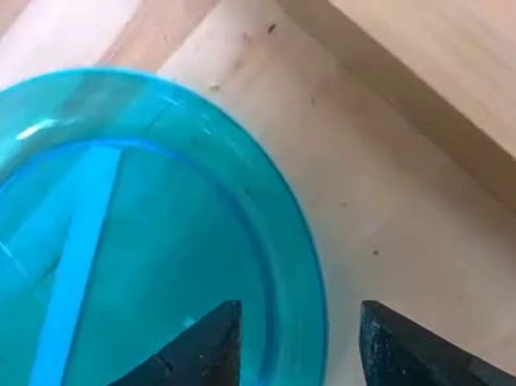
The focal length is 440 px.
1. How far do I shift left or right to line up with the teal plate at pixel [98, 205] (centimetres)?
6.6 centimetres to the left
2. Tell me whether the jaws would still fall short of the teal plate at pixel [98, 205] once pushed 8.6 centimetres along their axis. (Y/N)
N
